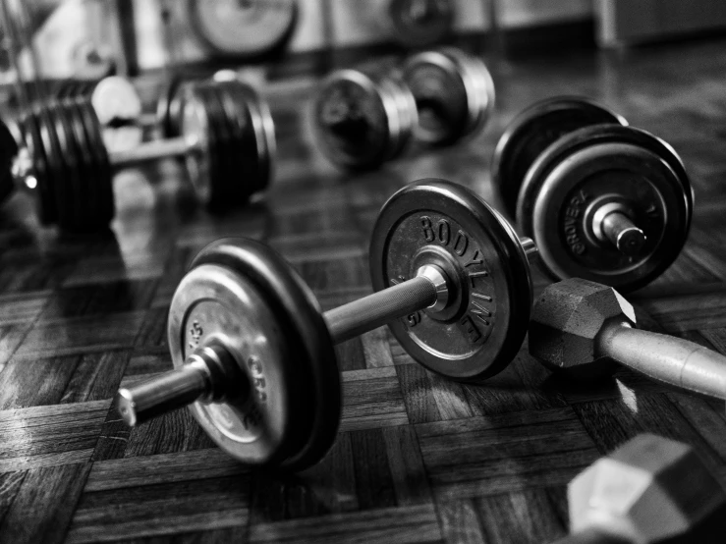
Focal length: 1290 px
<question>The dark metal plate seen at <271, 335> length?
Options: 7.3 cm | 21.5 cm | 15.0 cm | 10.5 cm</question>
<answer>15.0 cm</answer>
<question>What's the minimum gripper opening that fits around the knurled grip seen at <380, 308>?
Options: 0.3 cm | 0.6 cm | 2.3 cm | 1.1 cm</question>
<answer>2.3 cm</answer>
<question>To pick up the hex dumbbell head seen at <576, 326>, how wide is it across?
Options: 7.1 cm | 12.0 cm</question>
<answer>7.1 cm</answer>
<question>What is the Euclidean distance between the knurled grip seen at <380, 308> and the hex dumbbell head seen at <576, 326>?
Options: 20.6 cm | 14.0 cm</question>
<answer>14.0 cm</answer>
<question>hey which is further back, the dark metal plate seen at <271, 335> or the hex dumbbell head seen at <576, 326>
Options: the hex dumbbell head | the dark metal plate</question>
<answer>the hex dumbbell head</answer>
